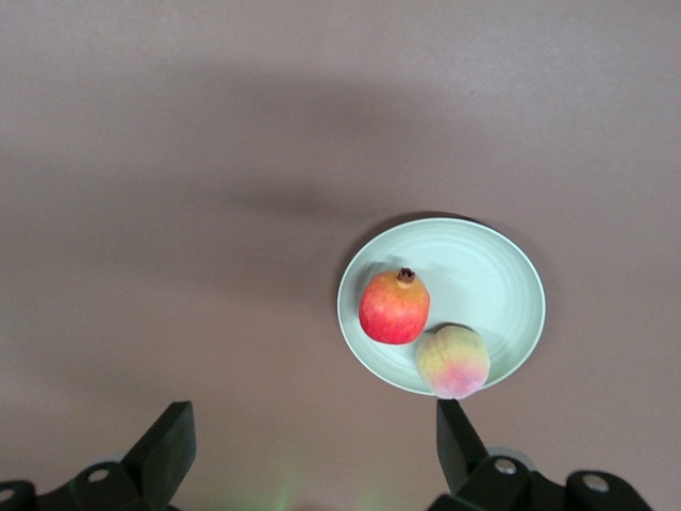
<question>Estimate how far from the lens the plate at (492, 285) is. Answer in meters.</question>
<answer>0.453 metres.</answer>
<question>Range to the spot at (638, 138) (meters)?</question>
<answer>0.373 metres.</answer>
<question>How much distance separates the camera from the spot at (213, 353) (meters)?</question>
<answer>0.567 metres.</answer>
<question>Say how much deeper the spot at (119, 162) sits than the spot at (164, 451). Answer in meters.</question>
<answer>0.354 metres.</answer>
